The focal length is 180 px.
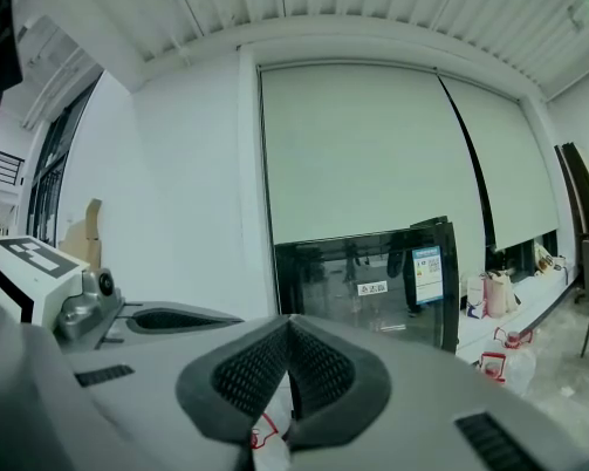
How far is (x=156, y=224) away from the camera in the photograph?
976 millimetres

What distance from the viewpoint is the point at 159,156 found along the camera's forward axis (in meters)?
0.997

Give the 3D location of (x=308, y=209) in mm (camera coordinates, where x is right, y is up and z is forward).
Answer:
(88, 164, 1090)

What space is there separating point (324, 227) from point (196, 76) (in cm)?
162.2

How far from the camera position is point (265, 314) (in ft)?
2.975

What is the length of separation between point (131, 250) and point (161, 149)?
2.474 feet

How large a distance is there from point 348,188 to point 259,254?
2.279 feet

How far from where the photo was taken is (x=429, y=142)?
110.4 cm

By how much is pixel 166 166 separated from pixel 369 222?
4.612 ft

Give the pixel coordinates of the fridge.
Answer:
(374, 277)

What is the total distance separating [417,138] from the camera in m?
1.105

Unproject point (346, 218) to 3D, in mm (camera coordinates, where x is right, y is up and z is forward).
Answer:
(325, 105, 1085)

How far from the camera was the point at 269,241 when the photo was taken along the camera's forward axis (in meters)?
1.074

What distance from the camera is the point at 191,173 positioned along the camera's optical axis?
3.207 feet

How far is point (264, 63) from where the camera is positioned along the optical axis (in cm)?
111.6
